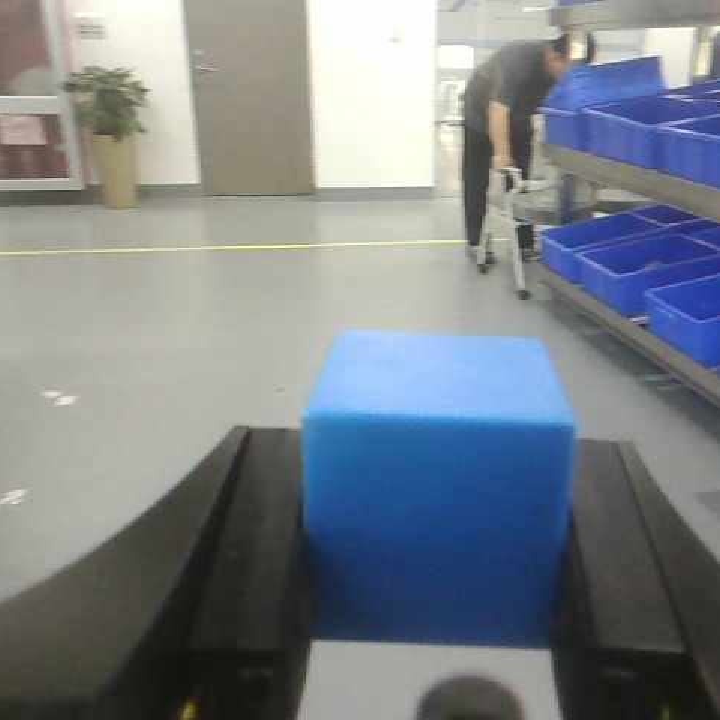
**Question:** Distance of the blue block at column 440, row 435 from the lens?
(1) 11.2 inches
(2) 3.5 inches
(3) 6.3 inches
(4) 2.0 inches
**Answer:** (2) 3.5 inches

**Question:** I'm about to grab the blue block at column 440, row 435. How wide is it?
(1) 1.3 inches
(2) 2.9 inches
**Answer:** (1) 1.3 inches

